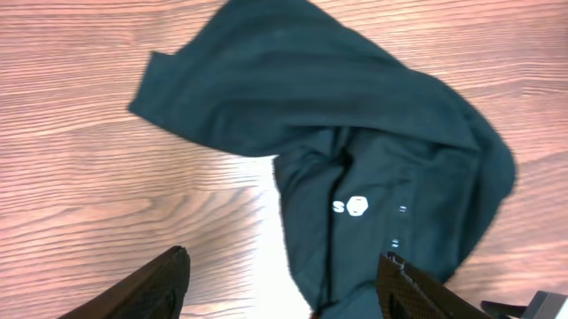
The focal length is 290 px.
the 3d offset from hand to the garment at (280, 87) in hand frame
5 millimetres left, 2 millimetres up and 260 millimetres forward
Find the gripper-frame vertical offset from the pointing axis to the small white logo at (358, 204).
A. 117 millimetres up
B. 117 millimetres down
B
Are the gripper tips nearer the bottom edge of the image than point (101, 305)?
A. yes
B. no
B
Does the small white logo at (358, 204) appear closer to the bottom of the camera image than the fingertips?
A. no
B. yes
A
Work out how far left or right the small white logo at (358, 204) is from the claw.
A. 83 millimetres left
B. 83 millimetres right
B
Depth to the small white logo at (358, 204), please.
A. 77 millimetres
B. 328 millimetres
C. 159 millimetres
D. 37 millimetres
B
